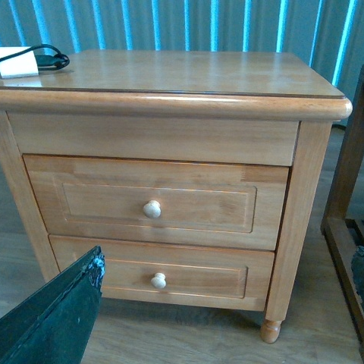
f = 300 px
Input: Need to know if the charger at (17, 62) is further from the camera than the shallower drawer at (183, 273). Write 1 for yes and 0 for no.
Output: 0
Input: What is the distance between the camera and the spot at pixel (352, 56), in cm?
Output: 143.9cm
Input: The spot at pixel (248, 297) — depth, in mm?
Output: 535mm
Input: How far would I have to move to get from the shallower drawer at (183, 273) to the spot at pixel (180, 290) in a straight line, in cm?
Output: 4.6cm
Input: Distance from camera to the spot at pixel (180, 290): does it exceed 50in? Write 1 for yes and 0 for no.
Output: 0
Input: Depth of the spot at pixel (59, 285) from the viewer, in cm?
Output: 7.9cm
